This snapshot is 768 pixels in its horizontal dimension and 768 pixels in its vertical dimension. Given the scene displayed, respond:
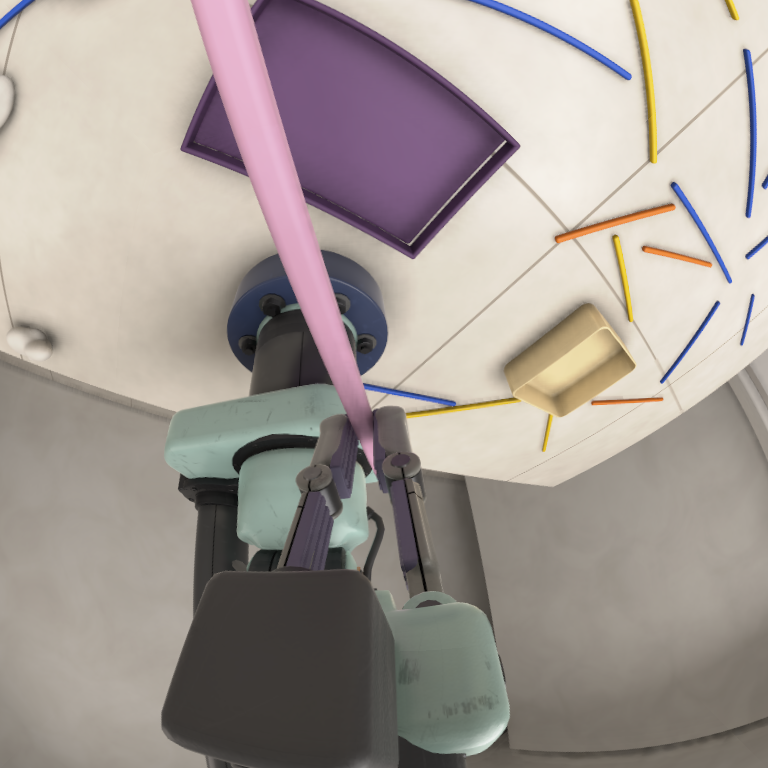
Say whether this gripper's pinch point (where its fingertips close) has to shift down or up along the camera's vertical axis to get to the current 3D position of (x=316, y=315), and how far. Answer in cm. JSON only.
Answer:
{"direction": "up", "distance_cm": 4.2}

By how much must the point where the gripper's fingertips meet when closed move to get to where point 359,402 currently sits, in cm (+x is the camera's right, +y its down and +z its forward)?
(-0.1, -1.8, -0.8)

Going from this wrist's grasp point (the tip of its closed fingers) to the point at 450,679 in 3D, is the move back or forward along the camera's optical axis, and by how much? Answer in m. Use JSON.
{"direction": "back", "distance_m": 0.092}

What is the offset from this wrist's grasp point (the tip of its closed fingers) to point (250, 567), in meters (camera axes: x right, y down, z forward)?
(-0.078, 0.093, 0.057)

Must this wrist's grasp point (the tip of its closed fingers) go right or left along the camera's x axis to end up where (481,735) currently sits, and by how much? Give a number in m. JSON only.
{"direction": "right", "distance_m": 0.021}

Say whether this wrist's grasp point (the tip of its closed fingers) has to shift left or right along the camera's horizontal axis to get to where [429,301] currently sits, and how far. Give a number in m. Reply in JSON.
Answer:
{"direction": "right", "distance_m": 0.059}

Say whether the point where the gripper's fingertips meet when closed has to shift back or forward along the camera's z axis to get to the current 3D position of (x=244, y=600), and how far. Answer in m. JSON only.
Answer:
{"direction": "back", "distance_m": 0.095}

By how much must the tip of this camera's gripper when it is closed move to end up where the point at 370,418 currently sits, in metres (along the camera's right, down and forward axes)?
(0.002, -0.011, 0.003)

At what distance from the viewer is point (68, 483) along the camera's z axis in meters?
1.25

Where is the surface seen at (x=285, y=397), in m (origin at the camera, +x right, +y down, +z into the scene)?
(-0.068, 0.009, 0.230)

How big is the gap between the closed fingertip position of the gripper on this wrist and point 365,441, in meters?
0.01

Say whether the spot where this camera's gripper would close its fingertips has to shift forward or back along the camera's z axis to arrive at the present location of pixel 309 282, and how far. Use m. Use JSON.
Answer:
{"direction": "back", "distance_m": 0.051}

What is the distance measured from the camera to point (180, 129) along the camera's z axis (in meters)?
0.19

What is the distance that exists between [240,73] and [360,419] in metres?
0.11

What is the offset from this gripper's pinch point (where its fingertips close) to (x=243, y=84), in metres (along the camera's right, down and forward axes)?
(-0.017, -0.076, -0.088)

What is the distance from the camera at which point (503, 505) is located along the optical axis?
2297 millimetres

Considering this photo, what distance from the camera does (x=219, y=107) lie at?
176mm

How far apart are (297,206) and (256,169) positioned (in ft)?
0.04

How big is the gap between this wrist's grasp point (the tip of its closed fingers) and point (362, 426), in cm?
0.9
